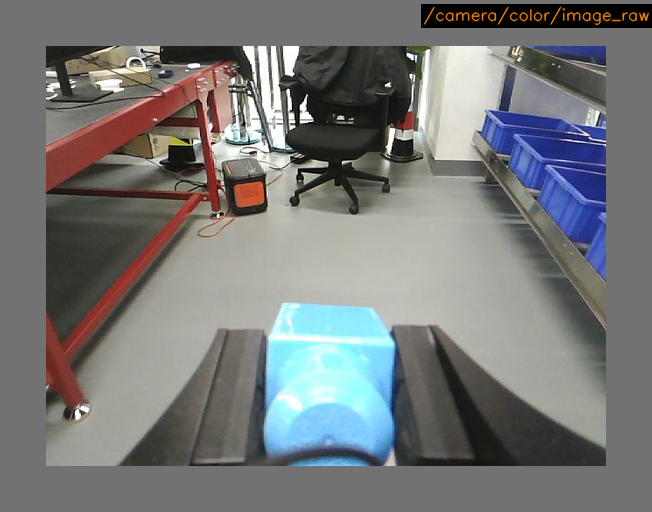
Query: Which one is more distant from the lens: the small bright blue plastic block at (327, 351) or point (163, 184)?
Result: point (163, 184)
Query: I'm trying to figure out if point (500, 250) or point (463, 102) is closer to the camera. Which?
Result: point (500, 250)
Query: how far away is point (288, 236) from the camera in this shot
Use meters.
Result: 2.33 m
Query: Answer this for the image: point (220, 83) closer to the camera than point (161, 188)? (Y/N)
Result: Y
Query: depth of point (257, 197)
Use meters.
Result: 2.50 m
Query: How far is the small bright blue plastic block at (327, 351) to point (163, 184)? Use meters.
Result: 3.05 m
